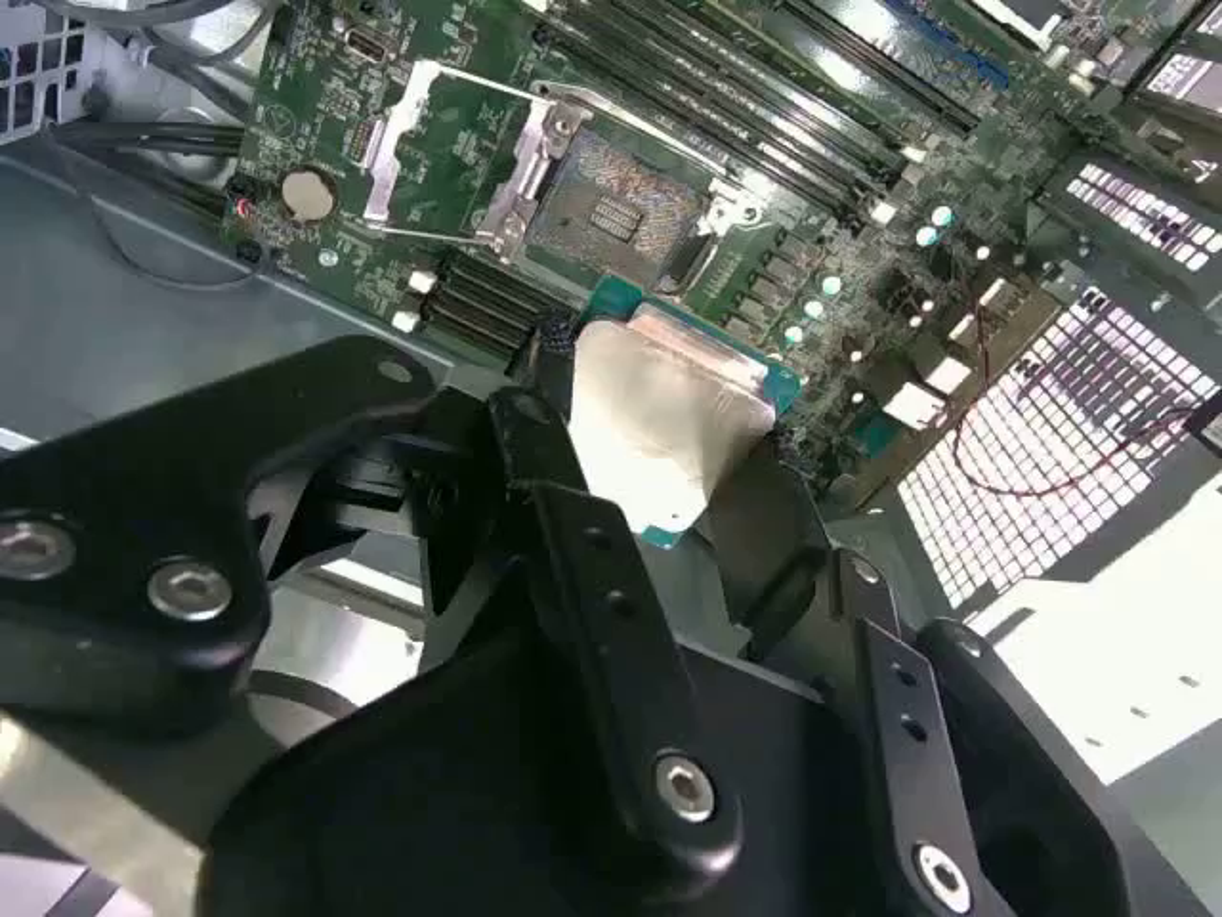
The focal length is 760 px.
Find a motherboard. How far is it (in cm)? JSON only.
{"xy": [812, 176], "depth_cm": 29.7}
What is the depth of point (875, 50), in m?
0.268
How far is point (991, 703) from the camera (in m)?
0.103
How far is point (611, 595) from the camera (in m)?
0.080
